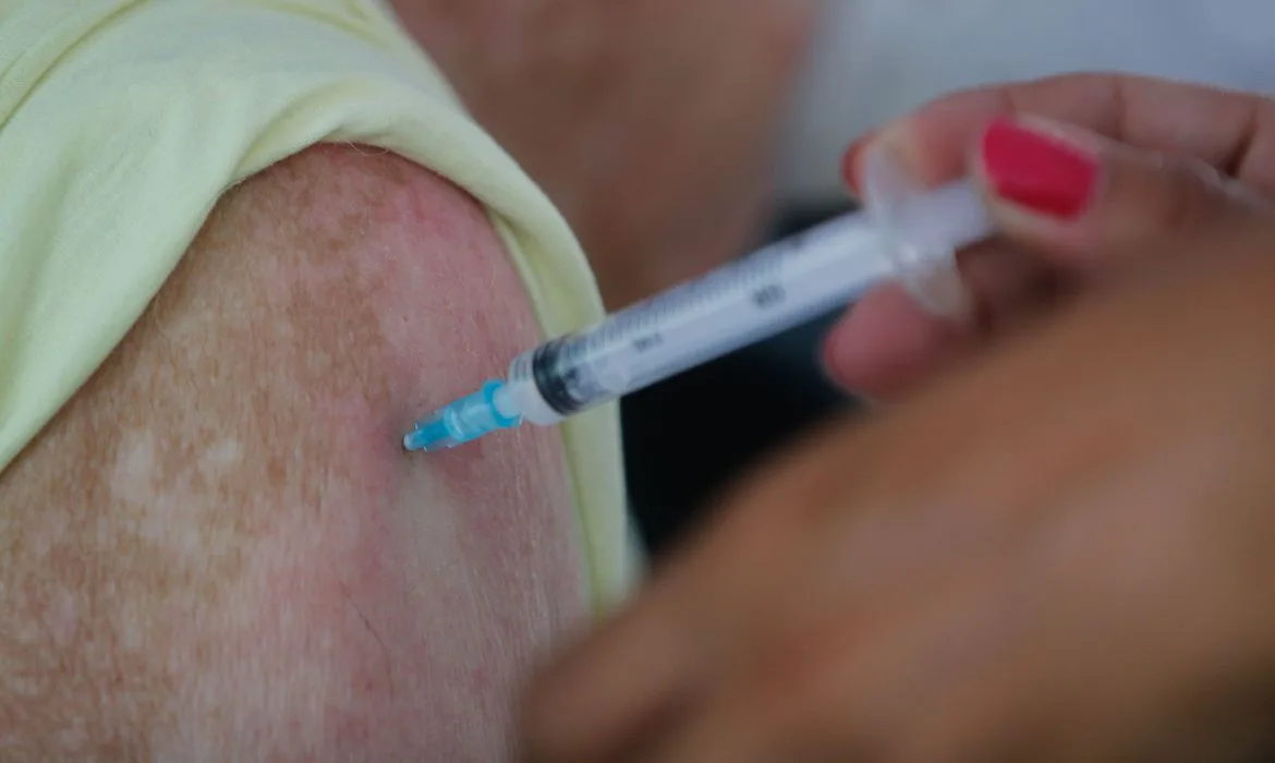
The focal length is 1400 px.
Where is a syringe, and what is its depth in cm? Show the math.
Location: (735, 306)
Edges: (403, 444), (980, 204)
Span in pixels = √((980 − 403)² + (444 − 204)²) = 625 px
True span ≈ 8.3 cm
Depth = focal length × true span ÷ span in pixels = 1400 × 8.3 ÷ 625 = 18.6 cm
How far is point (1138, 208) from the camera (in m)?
0.146
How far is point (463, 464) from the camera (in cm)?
20.4
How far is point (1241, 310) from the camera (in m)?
0.119
